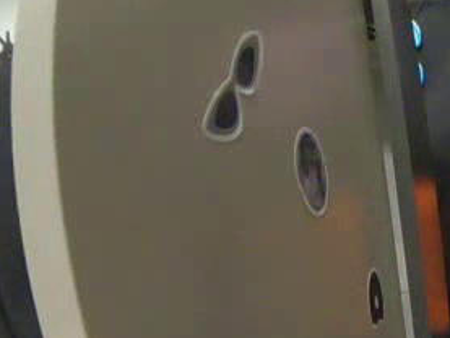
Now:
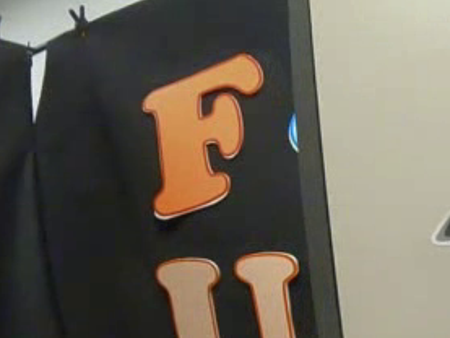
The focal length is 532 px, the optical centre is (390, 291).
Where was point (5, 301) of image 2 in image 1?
out of view
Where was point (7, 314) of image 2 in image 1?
out of view
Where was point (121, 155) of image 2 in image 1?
hidden
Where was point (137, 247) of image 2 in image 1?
hidden
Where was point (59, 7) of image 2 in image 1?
out of view
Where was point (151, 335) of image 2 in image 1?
hidden
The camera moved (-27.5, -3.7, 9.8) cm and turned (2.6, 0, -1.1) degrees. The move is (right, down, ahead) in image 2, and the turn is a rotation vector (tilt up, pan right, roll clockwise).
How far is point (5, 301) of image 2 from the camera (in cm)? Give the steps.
Same point in image 1: out of view, so can't triangulate
Depth ≈ 81.3 cm
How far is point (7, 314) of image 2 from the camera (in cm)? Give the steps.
Same point in image 1: out of view, so can't triangulate
Depth ≈ 81.4 cm
